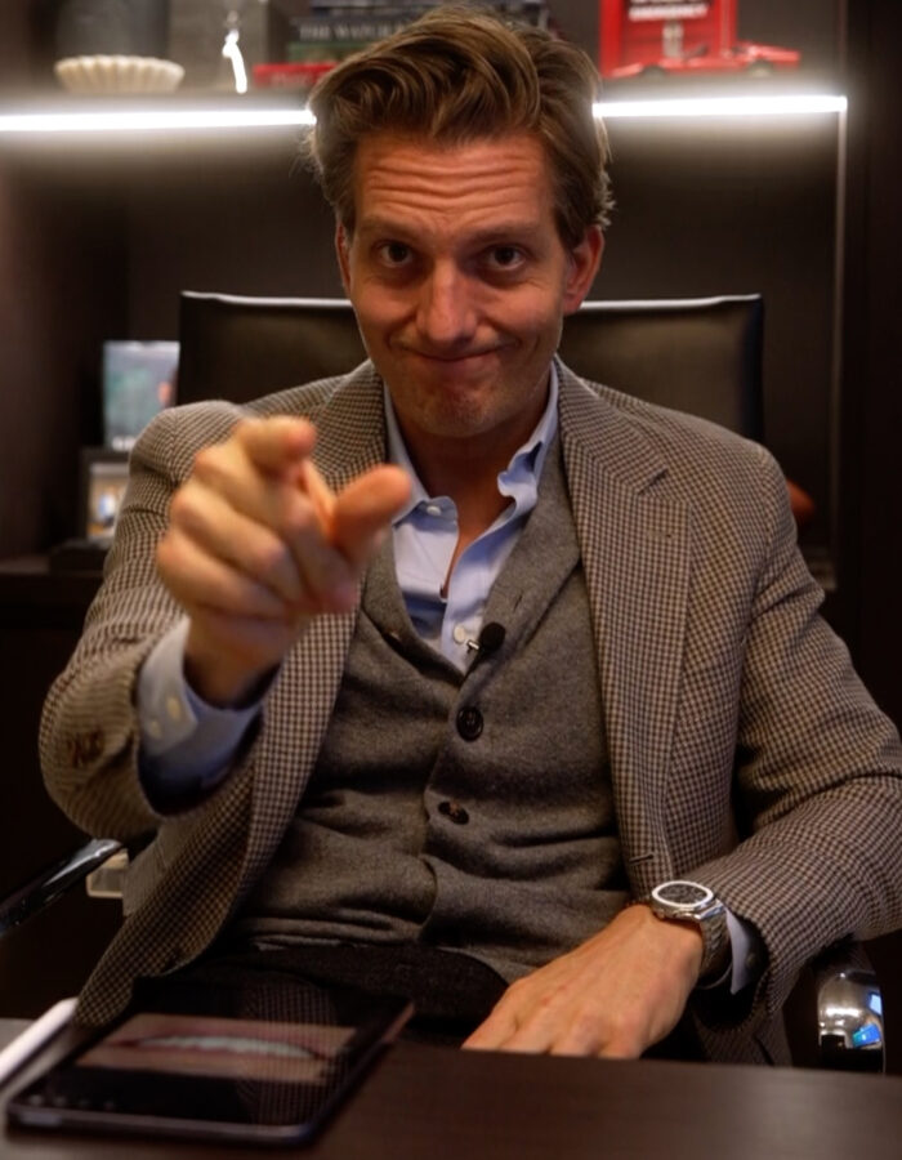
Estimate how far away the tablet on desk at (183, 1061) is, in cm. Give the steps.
Edge pixels: (8, 1124), (409, 1008)
Actual size ≈ 20.9 cm
Size in pixels = √((409 − 8)² + (1124 − 1008)²) = 417 px
Focal length ≈ 1700 px
Distance from the camera = focal length × actual size / size in pixels = 1700 × 20.9 / 417 = 85.2 cm
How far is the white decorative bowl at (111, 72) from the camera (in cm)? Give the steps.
Edge pixels: (54, 75), (184, 75)
Actual size ≈ 20.5 cm
Size in pixels = 184 − 54 = 130 px
Distance from the camera = focal length × actual size / size in pixels = 1700 × 20.5 / 130 = 268.1 cm
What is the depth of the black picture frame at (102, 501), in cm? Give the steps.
Edge pixels: (103, 448), (103, 543)
Actual size ≈ 15.6 cm
Size in pixels = 543 − 448 = 95 px
Distance from the camera = focal length × actual size / size in pixels = 1700 × 15.6 / 95 = 279.2 cm
